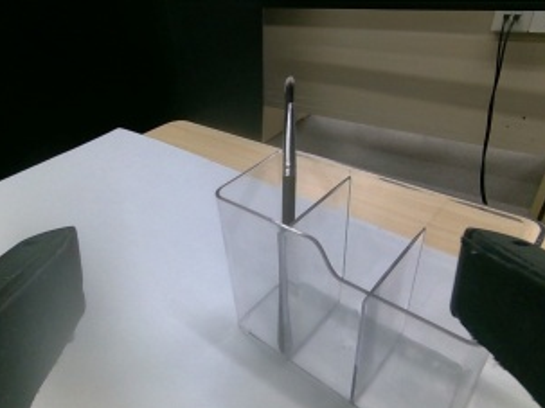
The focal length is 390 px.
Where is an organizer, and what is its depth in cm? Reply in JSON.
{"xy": [331, 301], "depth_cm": 16.8}
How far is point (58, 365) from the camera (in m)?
0.240
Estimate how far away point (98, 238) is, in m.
0.344
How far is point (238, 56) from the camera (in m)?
1.172
